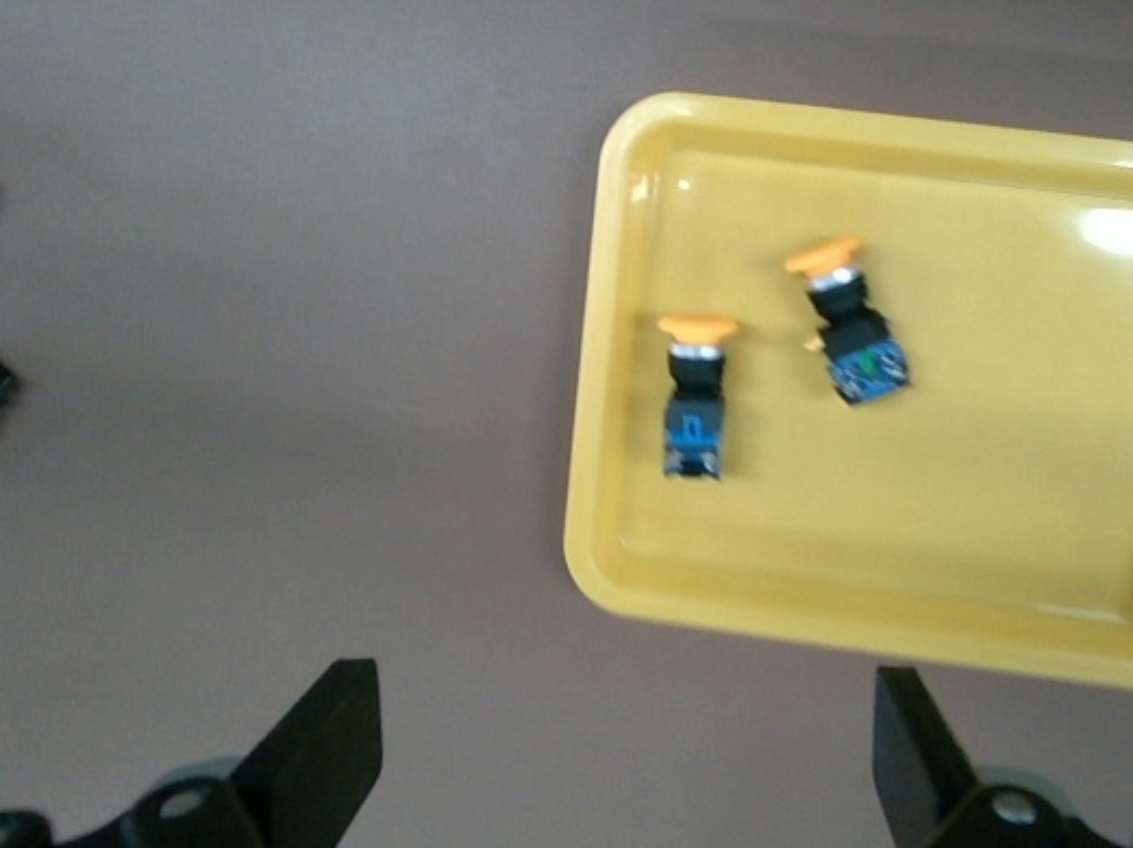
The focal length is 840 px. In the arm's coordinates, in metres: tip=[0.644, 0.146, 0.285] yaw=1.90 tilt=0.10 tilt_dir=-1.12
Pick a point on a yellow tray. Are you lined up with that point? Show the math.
Yellow tray: at (1036, 509)
Spot straight below the gripper: (715, 432)
Gap right in the picture ≈ 0.167 m
Gap up in the picture ≈ -0.046 m
Picture right, in the arm's axes = (cos(yaw), sin(yaw)) = (cos(1.90), sin(1.90)) = (-0.323, 0.946)
Picture up, in the arm's axes = (-sin(yaw), cos(yaw)) = (-0.946, -0.323)
Move = gap right * picture right + gap up * picture up = 0.167 * (-0.323, 0.946) + (-0.046) * (-0.946, -0.323) = (-0.010, 0.173) m
Goal = tip + move = (0.644, 0.146) + (-0.010, 0.173) = (0.634, 0.319) m
Length of the move = sqrt((-0.010)^2 + 0.173^2) = 0.173 m
Lined up (within 0.02 m)? 0.173 >= 0.02, so no
